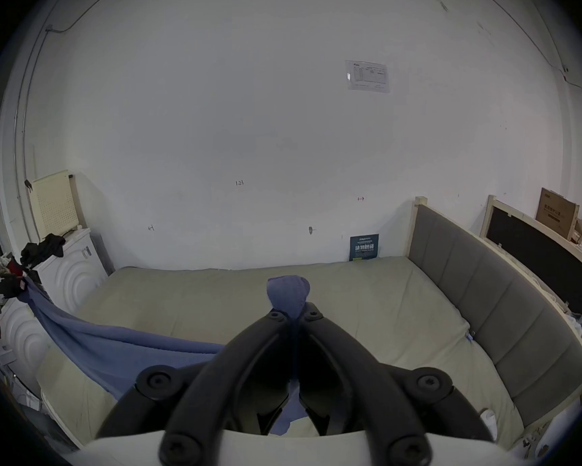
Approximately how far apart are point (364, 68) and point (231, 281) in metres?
1.277

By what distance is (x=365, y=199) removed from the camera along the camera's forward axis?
941mm

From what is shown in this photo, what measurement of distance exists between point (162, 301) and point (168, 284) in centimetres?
14.4

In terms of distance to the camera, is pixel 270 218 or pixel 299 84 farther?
pixel 270 218

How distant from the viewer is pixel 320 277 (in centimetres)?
93.0

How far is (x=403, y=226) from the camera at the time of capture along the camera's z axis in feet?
3.307

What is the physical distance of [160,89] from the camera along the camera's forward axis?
66.3cm

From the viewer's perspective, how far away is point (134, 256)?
1.085 metres

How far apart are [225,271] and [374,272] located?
31.47 inches

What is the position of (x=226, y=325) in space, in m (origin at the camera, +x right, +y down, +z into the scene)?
(-0.256, 0.368, 0.679)

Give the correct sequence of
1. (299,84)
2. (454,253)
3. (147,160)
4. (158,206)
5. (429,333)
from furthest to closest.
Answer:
(158,206) → (147,160) → (299,84) → (454,253) → (429,333)

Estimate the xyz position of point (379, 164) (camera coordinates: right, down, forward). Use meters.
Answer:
(0.448, -0.342, 0.863)

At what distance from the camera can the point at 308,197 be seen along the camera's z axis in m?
0.935

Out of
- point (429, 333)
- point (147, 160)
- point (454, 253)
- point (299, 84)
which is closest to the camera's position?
point (429, 333)

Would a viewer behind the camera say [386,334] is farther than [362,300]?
No

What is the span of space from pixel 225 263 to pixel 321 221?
60.4 centimetres

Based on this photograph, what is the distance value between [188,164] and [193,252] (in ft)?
1.695

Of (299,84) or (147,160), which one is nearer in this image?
(299,84)

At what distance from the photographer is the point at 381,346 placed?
1.718ft

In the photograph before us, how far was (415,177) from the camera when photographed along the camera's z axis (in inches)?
34.80

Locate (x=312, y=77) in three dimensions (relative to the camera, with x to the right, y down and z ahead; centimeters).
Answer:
(9.3, -71.4, 68.9)

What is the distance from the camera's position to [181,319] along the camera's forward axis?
2.269 feet

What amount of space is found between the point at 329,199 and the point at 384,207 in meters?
0.319
